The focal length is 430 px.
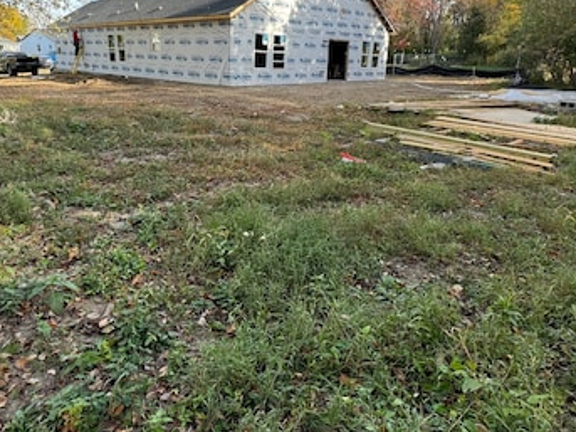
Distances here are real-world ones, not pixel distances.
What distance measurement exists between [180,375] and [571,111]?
1241 centimetres

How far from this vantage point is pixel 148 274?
3256mm

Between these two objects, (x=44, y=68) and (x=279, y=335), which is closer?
(x=279, y=335)

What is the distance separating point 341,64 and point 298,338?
21316 millimetres

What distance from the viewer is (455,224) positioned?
4117mm

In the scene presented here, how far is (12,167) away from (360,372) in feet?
17.3

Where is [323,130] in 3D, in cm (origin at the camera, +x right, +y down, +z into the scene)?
(68, -177, 866)

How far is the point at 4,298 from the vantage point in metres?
2.82

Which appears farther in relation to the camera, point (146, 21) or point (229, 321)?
point (146, 21)

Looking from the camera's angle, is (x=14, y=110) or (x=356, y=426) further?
(x=14, y=110)

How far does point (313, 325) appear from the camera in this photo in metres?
2.65

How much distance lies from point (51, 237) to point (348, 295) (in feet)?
8.49

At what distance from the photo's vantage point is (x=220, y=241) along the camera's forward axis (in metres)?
3.62

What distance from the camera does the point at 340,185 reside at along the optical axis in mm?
5124

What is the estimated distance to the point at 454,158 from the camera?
21.2 ft

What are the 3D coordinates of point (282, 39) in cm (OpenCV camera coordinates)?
(-26, -789, 1849)

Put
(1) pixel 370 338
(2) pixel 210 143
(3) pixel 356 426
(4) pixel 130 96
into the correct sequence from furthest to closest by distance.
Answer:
(4) pixel 130 96 → (2) pixel 210 143 → (1) pixel 370 338 → (3) pixel 356 426

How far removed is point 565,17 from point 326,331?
18573mm

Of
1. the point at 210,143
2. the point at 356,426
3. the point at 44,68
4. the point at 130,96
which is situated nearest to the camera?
the point at 356,426

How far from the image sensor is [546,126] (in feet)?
27.7

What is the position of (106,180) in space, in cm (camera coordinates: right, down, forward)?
(-227, -46, 526)

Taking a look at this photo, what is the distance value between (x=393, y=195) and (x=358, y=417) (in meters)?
3.22

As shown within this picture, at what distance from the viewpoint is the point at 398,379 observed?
2.36 metres
